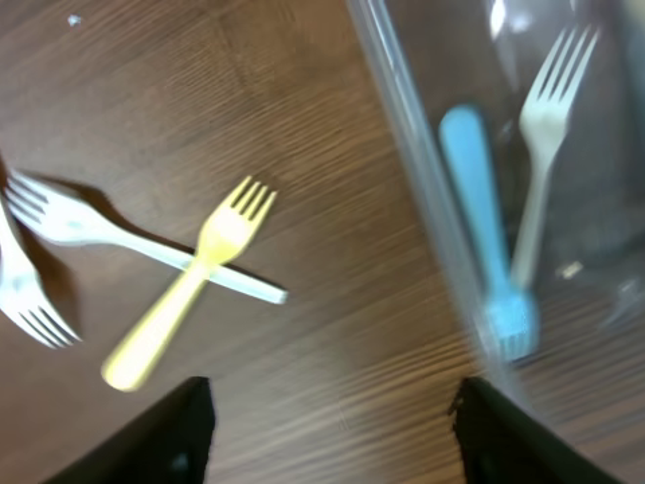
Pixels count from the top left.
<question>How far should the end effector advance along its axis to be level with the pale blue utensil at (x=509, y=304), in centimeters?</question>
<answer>15.5 centimeters in the pointing direction.</answer>
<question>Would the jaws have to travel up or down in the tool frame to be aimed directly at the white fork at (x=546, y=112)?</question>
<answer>For pointing at the white fork at (x=546, y=112), the required vertical shift in the end effector's frame is up.</answer>
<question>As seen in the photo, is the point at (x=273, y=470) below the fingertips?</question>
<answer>Yes.</answer>
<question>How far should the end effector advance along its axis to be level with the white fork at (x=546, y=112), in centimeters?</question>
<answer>17.9 centimeters in the pointing direction.</answer>
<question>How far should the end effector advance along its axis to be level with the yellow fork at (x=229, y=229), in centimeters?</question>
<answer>15.9 centimeters in the pointing direction.</answer>
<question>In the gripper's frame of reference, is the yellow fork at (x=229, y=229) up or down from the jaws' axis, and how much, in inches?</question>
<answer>For the arm to point straight at the yellow fork at (x=229, y=229), its up/down shift in the tool frame is 1.2 inches down.</answer>
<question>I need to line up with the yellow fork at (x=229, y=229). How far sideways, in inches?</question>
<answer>Something like 2.5 inches left.</answer>
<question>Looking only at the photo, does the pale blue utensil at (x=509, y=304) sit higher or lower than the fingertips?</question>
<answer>In the photo, the pale blue utensil at (x=509, y=304) appears higher than the fingertips.</answer>
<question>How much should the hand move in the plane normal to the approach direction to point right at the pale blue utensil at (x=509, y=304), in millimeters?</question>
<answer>Move the gripper 106 millimeters right and 81 millimeters down.</answer>
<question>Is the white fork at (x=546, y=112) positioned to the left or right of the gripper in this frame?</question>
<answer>Right.</answer>
